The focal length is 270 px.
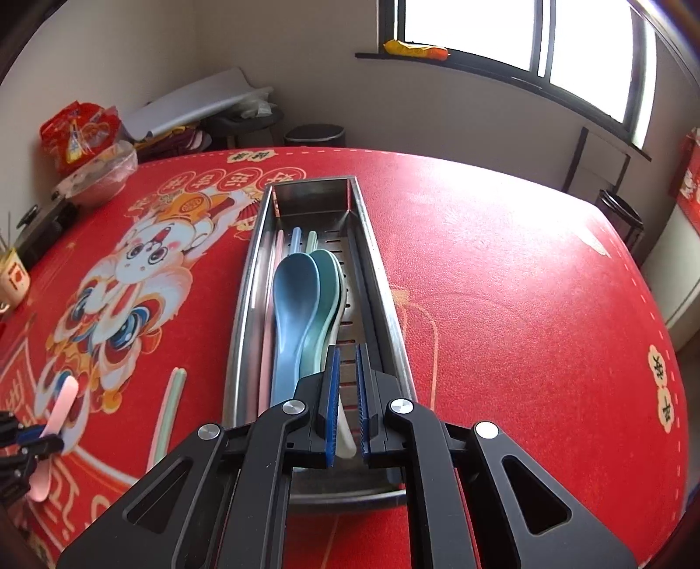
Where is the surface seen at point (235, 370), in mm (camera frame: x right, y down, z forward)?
(-59, 42, 132)

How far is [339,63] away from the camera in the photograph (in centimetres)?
81.3

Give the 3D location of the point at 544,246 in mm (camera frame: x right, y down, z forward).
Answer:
(246, -55, 264)

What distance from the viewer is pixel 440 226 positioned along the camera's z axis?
11.03 inches

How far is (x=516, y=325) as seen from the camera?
0.634ft

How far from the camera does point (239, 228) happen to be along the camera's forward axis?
0.285 m

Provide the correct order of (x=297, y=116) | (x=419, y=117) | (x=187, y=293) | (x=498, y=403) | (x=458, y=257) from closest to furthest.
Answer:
1. (x=498, y=403)
2. (x=187, y=293)
3. (x=458, y=257)
4. (x=419, y=117)
5. (x=297, y=116)

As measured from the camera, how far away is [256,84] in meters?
0.917

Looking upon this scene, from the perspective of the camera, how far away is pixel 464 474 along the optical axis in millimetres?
62

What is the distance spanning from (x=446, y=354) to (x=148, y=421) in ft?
0.740

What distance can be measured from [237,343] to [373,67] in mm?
1145

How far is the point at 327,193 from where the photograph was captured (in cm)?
28.2

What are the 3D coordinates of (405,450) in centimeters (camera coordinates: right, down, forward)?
(1.7, 4.6, 6.6)

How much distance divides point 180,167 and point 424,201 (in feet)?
1.594

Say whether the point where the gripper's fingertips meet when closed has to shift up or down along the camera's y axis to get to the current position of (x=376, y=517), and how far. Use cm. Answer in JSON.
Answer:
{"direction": "down", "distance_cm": 9.0}

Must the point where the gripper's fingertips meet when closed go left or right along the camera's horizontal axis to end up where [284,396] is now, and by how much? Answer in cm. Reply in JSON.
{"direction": "left", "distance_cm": 3.5}

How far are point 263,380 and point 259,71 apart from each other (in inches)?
51.04

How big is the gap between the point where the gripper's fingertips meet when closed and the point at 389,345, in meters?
0.028

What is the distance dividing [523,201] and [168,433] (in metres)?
0.498

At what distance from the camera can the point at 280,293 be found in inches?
7.62

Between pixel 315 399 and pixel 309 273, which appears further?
pixel 309 273

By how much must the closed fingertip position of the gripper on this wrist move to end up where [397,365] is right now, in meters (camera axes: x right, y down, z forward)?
(0.026, 0.002, 0.005)

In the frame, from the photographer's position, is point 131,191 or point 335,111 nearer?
point 131,191

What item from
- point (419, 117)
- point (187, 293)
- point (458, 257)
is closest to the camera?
point (187, 293)

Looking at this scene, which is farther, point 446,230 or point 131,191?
point 131,191

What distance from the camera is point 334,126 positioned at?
991 millimetres

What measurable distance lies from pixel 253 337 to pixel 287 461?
0.106m
